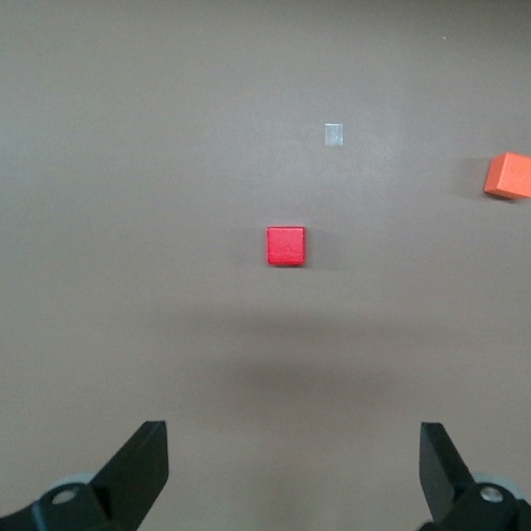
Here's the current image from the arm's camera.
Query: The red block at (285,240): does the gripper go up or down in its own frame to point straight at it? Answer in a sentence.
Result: For pointing at the red block at (285,240), the required vertical shift in the tool frame is up.
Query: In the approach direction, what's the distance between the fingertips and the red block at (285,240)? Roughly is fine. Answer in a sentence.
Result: For the fingertips to be even with the red block at (285,240), the arm must advance 41cm.
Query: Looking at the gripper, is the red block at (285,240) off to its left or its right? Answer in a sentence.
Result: The red block at (285,240) lies to the gripper's left.
